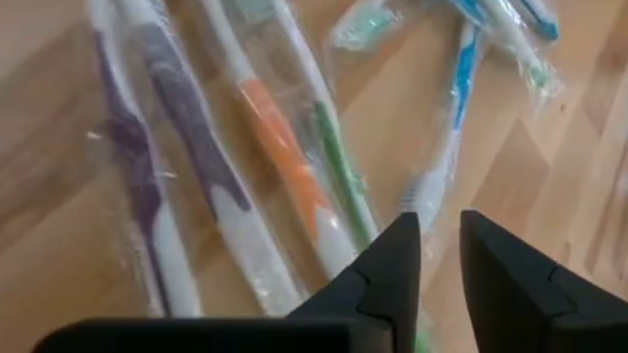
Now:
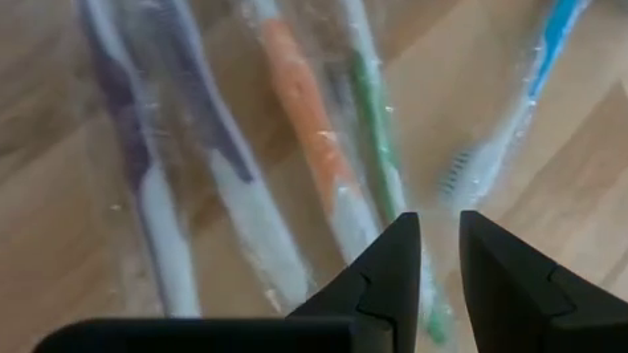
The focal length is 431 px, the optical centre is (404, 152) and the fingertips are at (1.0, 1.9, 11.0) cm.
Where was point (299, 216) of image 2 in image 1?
[290, 244]
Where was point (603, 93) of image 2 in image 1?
[508, 128]
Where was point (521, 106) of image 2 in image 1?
[450, 137]
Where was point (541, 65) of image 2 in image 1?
[458, 104]
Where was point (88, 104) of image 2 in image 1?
[106, 154]
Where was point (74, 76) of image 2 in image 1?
[95, 132]
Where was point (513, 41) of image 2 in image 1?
[432, 89]
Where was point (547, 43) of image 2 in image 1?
[459, 88]
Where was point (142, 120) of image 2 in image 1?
[154, 164]
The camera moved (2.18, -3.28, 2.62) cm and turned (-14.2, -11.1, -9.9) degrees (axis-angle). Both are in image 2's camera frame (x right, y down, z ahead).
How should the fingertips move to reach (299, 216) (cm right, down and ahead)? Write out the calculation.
Match in image 1: (290, 244)
Lens distortion: small
With the camera's turn undone = (290, 244) rotated by (14.2, 11.1, 9.9) degrees = (373, 122)
Disparity in y = 122 - 216 = -94 px
Pixels from centre = 122 - 152 = -30 px
Depth = (focal length × move down - pixels from centre × move ahead) / disparity = (431 × (-3.28) - (-30) × 2.62) / (-94) = (-1413.68 - (-78.6)) / (-94) = -1335.08 / (-94) = 14.2 cm
Right of the camera = (x - centre x) × depth / focal length = (299 - 404) × 14.2 / 431 = -3.5 cm
Down from the camera = (y - centre y) × depth / focal length = (216 - 152) × 14.2 / 431 = 2.1 cm
Offset = (right, down, depth) - fingertips = (-3.5, 2.1, 14.2) - (1.0, 1.9, 11.0) = (-4.5, 0.2, 3.2) cm
Between the fingers? no
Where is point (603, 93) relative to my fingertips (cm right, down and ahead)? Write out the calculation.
Match in image 1: (508, 128)
Lens distortion: small
With the camera's turn undone = (508, 128) rotated by (14.2, 11.1, 9.9) degrees = (621, 40)
Disparity in y = 40 - 93 = -53 px
Pixels from centre = 40 - 152 = -112 px
Depth = (focal length × move down - pixels from centre × move ahead) / disparity = (431 × (-3.28) - (-112) × 2.62) / (-53) = (-1413.68 - (-293.44)) / (-53) = -1120.24 / (-53) = 21.1 cm
Right of the camera = (x - centre x) × depth / focal length = (603 - 404) × 21.1 / 431 = 9.7 cm
Down from the camera = (y - centre y) × depth / focal length = (93 - 152) × 21.1 / 431 = -2.9 cm
Offset = (right, down, depth) - fingertips = (9.7, -2.9, 21.1) - (1.0, 1.9, 11.0) = (8.7, -4.8, 10.1) cm
Between the fingers? no
